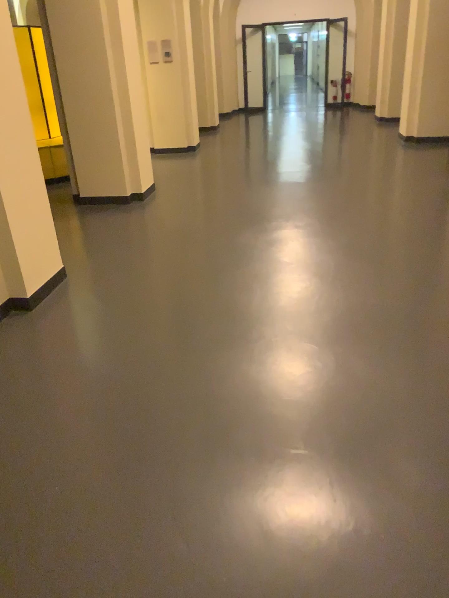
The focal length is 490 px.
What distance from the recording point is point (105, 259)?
3.95 metres

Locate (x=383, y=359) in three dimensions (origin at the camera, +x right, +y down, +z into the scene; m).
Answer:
(0.78, 0.33, 2.42)

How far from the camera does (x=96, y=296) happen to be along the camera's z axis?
331 cm

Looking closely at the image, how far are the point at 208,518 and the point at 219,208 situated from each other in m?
3.71

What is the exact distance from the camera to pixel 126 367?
2502 mm

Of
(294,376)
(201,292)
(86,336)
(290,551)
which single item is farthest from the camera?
(201,292)

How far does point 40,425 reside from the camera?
2.12m

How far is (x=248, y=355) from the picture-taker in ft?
8.33

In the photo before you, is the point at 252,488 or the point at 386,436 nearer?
the point at 252,488

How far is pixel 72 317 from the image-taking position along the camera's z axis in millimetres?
3057

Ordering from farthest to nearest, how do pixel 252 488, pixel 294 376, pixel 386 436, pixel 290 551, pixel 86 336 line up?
pixel 86 336 > pixel 294 376 > pixel 386 436 > pixel 252 488 > pixel 290 551

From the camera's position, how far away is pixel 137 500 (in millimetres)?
1715

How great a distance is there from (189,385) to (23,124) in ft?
6.28

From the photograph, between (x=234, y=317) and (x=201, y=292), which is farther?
(x=201, y=292)

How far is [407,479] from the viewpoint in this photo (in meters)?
1.74

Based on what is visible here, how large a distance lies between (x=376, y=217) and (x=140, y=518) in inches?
142

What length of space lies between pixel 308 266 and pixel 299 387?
146 centimetres

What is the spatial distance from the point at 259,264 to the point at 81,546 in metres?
2.42

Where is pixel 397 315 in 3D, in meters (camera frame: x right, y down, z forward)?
(0.99, 0.13, 2.82)

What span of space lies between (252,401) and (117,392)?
2.09 feet

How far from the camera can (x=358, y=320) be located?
280cm

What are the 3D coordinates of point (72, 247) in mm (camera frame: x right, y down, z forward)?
(-1280, -381, 4191)
